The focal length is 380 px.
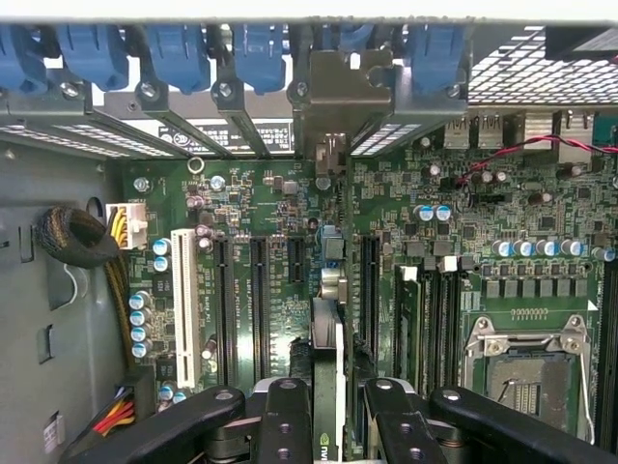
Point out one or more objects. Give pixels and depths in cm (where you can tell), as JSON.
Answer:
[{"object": "gpu", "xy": [328, 352]}, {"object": "motherboard", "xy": [542, 221], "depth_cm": 21.6}]

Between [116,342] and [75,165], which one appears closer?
[75,165]

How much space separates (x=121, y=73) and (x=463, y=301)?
0.660ft

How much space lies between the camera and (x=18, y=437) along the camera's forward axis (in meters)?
0.140

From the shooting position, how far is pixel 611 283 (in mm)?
220

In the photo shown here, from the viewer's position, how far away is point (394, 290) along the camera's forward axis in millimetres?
216

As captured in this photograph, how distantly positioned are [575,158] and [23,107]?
22.4cm

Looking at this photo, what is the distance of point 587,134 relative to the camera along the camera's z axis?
185mm

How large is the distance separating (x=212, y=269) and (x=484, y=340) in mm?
161

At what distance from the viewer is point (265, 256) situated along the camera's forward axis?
213 millimetres

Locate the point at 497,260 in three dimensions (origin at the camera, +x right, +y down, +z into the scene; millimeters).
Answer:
(109, 14, 217)

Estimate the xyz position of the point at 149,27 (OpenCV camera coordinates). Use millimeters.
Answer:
(-35, -46, 84)

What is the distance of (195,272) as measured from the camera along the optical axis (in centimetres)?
21.0

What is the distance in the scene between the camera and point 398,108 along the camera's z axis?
0.103 metres

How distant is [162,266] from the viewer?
205 millimetres

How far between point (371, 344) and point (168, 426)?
0.151 m

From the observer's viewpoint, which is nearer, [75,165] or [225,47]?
[225,47]

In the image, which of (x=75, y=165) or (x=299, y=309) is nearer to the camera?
(x=75, y=165)
